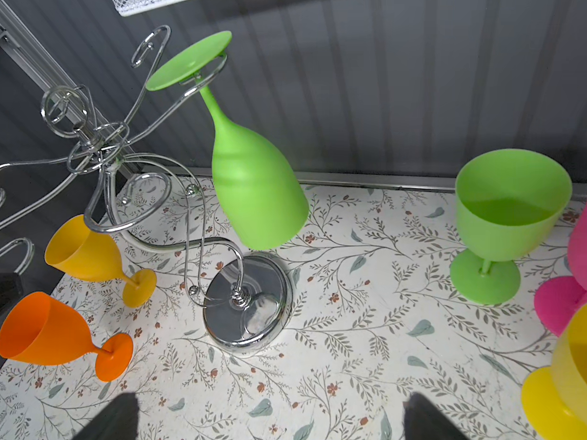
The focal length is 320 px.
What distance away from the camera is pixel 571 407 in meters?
0.238

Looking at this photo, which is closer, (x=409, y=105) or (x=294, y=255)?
(x=409, y=105)

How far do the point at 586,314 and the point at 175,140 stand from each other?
71.6 cm

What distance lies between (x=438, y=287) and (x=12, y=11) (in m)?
0.842

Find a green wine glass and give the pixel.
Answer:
[256,191]

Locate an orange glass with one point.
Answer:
(52, 330)

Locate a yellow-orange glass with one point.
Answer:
[87,251]

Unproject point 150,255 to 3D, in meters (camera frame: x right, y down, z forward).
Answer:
(-0.291, 0.067, 0.628)

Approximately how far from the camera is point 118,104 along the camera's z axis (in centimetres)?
68.0

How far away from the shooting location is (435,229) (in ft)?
1.572

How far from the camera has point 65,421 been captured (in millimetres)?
481

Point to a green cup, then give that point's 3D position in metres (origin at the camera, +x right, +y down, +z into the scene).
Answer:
[507, 215], at (0.227, -0.004, 0.359)

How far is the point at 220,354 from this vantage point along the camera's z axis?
0.471m

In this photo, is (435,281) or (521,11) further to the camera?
(435,281)

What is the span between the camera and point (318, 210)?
56.3cm

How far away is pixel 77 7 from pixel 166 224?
1.248ft

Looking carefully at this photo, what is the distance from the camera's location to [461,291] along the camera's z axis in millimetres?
420

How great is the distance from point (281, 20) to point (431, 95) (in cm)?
21.8

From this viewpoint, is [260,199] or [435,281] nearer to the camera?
[260,199]

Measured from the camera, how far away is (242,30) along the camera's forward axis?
0.452 meters

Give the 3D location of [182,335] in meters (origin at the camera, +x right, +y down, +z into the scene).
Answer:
(-0.183, 0.176, 0.507)
